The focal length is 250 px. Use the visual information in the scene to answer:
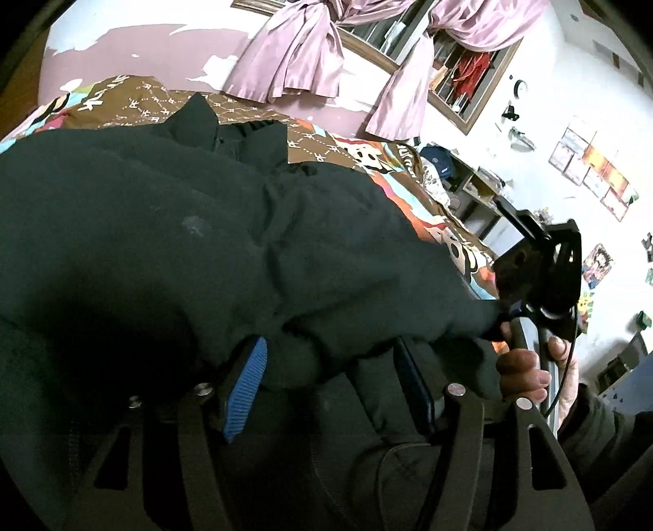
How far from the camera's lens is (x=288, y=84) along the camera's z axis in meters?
0.729

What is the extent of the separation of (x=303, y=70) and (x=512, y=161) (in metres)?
2.077

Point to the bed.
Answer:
[134, 103]

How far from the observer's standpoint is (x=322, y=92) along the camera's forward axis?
83.0cm

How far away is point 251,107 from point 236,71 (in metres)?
0.172

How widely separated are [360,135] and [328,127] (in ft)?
0.632

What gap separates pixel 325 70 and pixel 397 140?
57.2 centimetres

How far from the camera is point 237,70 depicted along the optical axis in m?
0.640

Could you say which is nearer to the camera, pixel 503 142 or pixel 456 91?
pixel 456 91

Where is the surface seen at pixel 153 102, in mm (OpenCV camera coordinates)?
(-504, -500, 451)

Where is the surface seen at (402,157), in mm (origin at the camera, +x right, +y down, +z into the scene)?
(353, -562, 1055)

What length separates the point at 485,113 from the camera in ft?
4.290

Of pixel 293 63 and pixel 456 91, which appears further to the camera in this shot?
pixel 456 91

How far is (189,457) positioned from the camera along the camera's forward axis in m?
0.042

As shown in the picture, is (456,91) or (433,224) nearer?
(433,224)

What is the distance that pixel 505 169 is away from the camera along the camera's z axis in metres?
1.748

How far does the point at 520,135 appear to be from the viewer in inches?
57.17

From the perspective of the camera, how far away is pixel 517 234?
173.4 centimetres
